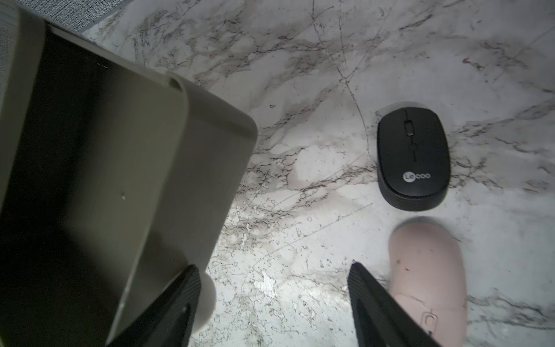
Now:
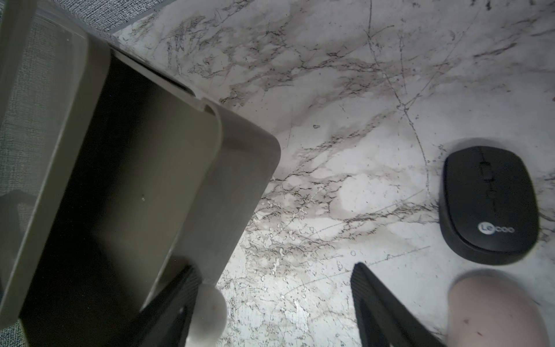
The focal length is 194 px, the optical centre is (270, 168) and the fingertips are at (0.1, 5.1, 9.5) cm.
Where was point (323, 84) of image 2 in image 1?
[276, 65]
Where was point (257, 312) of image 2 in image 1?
[229, 287]
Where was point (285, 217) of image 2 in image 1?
[249, 194]
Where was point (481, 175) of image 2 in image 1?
[405, 132]
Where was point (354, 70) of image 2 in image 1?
[302, 51]
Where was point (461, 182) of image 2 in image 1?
[390, 140]
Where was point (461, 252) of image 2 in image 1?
[394, 203]
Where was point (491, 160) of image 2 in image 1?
[413, 118]
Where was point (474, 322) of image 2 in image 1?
[404, 261]
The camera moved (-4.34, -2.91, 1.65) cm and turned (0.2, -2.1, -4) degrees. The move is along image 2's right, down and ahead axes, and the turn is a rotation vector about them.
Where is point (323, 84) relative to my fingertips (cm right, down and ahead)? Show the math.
Same point in image 1: (276, 65)
Lens distortion: small
Corrected for the turn = (276, 65) rotated by (-0.2, 2.1, 4) degrees = (290, 67)
Shift in x = 290 − 323 = -33 px
Pixels from centre = 290 − 270 = 20 px
Depth = (focal length × move right − pixels from centre × move ahead) / shift = (194 × (-4.34) − 20 × 1.65) / (-33) = (-841.96 − 33) / (-33) = -874.96 / (-33) = 26.5 cm
Right of the camera ≈ 7.2 cm
Down from the camera ≈ -10.8 cm
From the fingertips = (right, down, depth) − fingertips = (7.2, -10.8, 26.5) − (0.1, 5.1, 9.5) = (7.1, -15.9, 17.0) cm
If I closed now, would that point be between the fingertips? no
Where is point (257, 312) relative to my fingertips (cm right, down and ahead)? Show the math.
Same point in image 1: (229, 287)
Lens distortion: small
Corrected for the turn = (229, 287) rotated by (-0.2, 2.1, 4) degrees = (228, 284)
Shift in x = 228 − 257 = -29 px
Pixels from centre = 228 − 270 = -42 px
Depth = (focal length × move right − pixels from centre × move ahead) / shift = (194 × (-4.34) − (-42) × 1.65) / (-29) = (-841.96 − (-69.3)) / (-29) = -772.66 / (-29) = 26.6 cm
Right of the camera ≈ -1.8 cm
Down from the camera ≈ 18.4 cm
From the fingertips = (right, down, depth) − fingertips = (-1.8, 18.4, 26.6) − (0.1, 5.1, 9.5) = (-1.9, 13.3, 17.1) cm
If I closed now, would that point be between the fingertips? no
